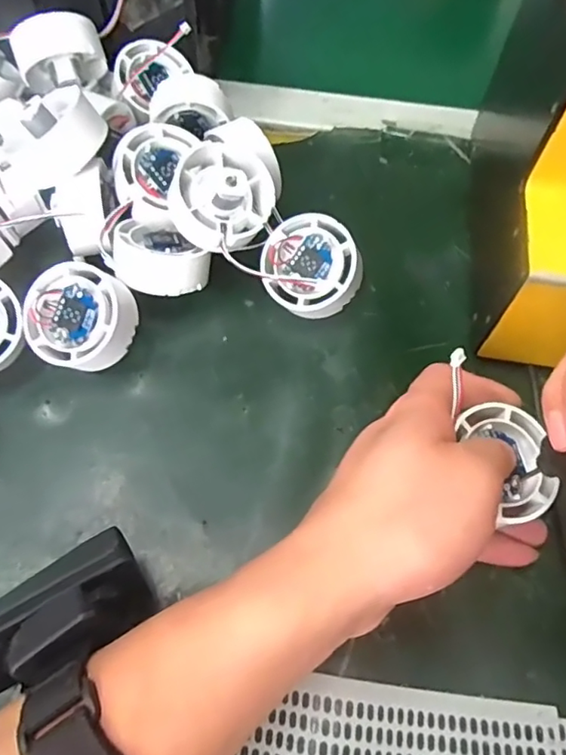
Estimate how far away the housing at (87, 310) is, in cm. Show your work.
Endpoints: (22, 316), (139, 316)
Actual size ≈ 6.2 cm
Apparent size = 139 - 22 = 117 px
Focal length ≈ 570 px
Distance = focal length × actual size / apparent size = 570 × 6.2 / 117 = 30.2 cm
